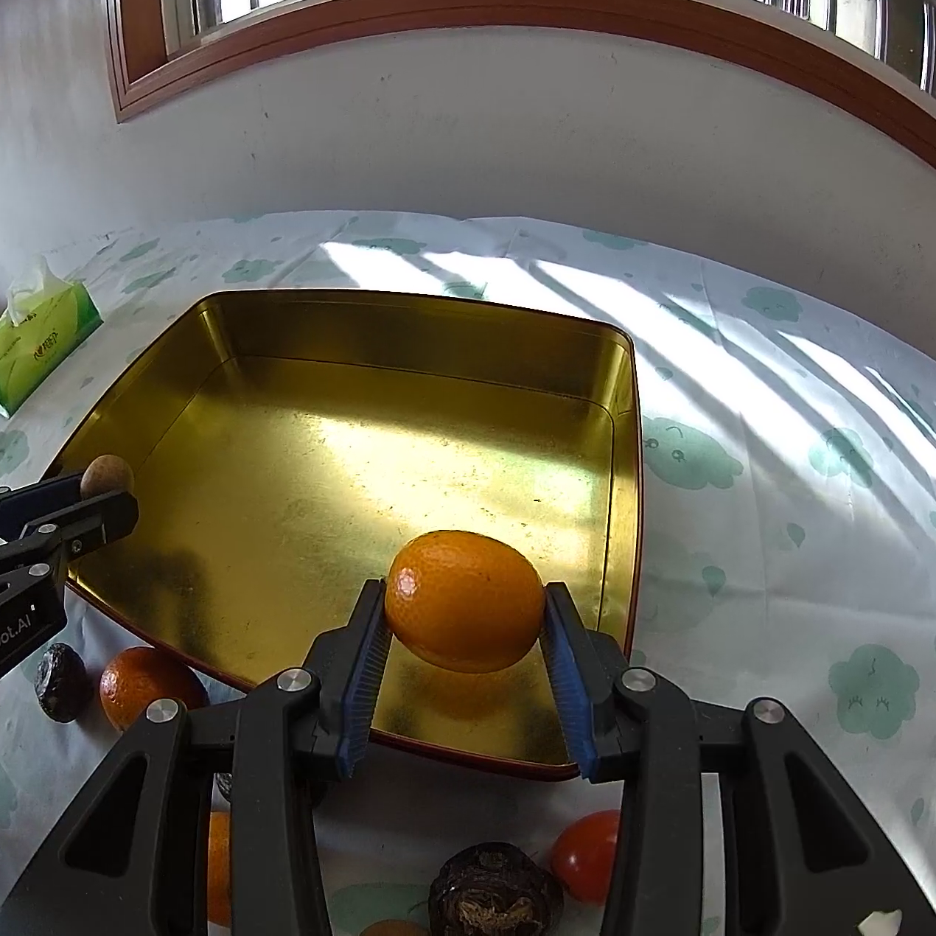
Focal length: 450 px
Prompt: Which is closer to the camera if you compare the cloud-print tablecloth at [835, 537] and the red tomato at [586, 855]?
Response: The red tomato

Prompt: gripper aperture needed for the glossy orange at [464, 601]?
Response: 3.9 centimeters

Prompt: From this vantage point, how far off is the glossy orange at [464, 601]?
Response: 9.6 centimeters

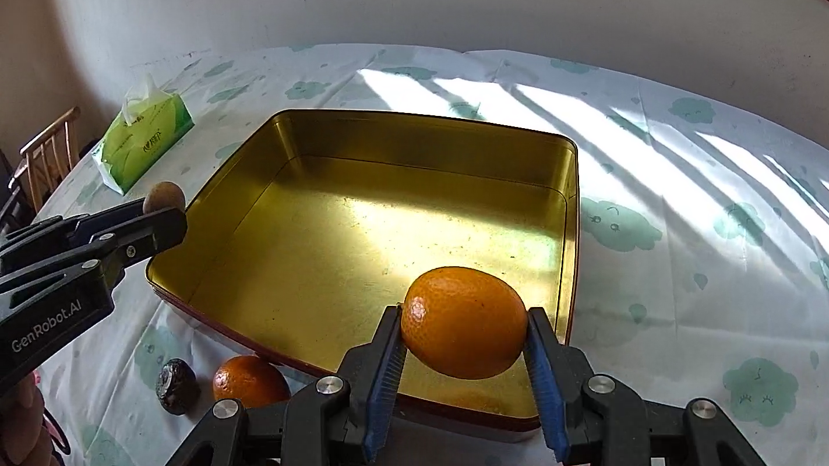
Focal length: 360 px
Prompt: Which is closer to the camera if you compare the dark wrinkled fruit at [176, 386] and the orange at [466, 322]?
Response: The orange

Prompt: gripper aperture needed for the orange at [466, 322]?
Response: 3.8 centimeters

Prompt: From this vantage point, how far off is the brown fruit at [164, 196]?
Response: 13.0 centimeters

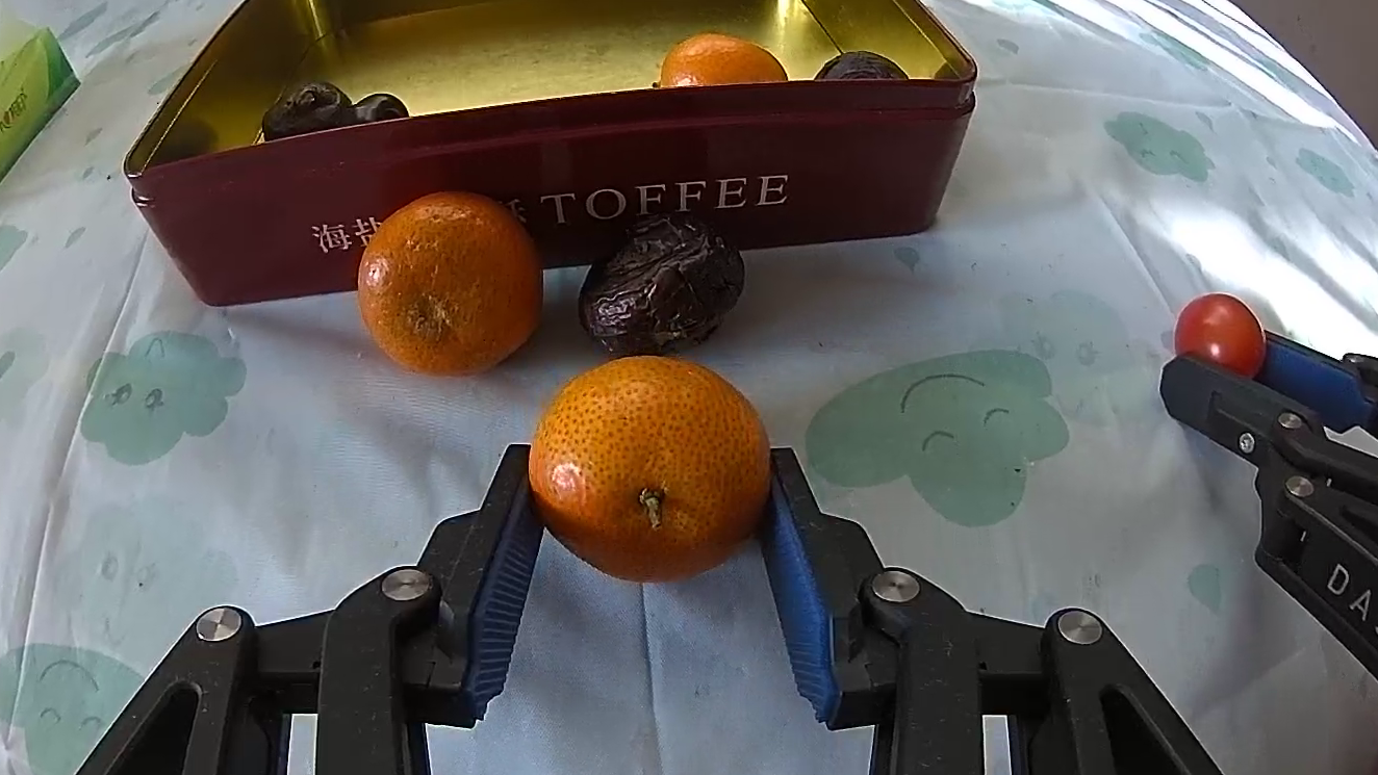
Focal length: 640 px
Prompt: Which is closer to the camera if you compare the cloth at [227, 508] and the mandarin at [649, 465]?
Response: The mandarin

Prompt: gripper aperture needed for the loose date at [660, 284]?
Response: 3.5 centimeters

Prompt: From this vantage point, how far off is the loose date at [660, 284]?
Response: 12.9 centimeters

